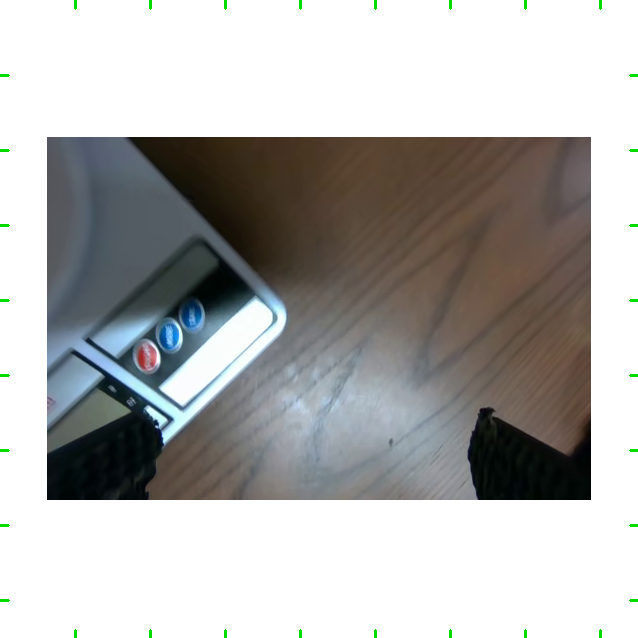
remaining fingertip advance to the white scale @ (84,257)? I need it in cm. 6.0 centimeters
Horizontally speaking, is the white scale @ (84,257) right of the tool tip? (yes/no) no
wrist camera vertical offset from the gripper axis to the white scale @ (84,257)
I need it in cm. 3.6 centimeters up
